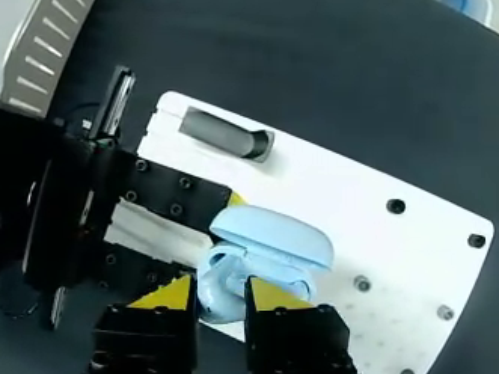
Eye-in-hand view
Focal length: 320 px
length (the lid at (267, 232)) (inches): 1.8
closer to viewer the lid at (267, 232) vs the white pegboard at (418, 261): lid
